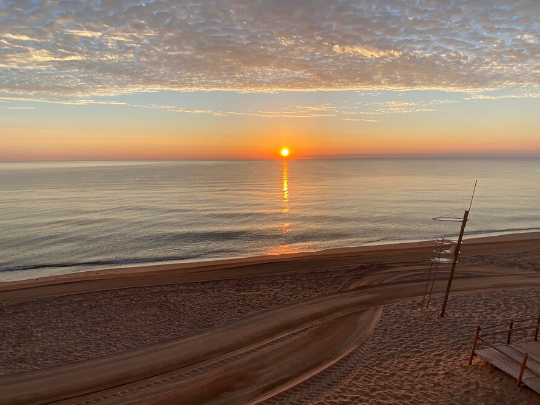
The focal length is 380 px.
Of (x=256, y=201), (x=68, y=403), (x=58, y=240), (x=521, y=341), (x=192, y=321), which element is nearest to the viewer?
(x=68, y=403)

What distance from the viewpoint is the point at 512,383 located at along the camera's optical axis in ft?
35.2

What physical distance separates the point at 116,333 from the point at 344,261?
56.7ft

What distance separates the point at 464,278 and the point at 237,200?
58.4 metres

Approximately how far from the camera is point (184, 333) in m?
15.8

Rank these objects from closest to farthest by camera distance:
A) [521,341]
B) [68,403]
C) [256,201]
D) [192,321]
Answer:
[68,403]
[521,341]
[192,321]
[256,201]

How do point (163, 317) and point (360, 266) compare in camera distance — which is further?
point (360, 266)

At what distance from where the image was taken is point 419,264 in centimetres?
2627

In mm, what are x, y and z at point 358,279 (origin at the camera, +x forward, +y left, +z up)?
(23095, -5489, -4785)

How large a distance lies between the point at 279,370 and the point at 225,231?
32.9m

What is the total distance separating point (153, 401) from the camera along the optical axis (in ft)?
35.8

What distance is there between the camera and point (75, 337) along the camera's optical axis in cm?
1571

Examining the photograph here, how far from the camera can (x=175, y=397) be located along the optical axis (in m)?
11.1

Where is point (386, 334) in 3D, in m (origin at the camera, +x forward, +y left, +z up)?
(14.90, -4.67, -5.32)

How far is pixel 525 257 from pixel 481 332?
1728 cm

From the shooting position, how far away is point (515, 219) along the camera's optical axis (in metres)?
49.9

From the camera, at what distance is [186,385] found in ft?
38.5

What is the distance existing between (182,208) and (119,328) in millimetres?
48221

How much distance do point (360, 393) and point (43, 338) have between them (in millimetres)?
13119

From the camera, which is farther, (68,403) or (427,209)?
(427,209)

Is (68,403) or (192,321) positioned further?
(192,321)

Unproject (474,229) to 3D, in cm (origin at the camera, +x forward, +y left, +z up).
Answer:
(4391, -2401, -329)

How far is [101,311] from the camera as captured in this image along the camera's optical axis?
18.9 meters
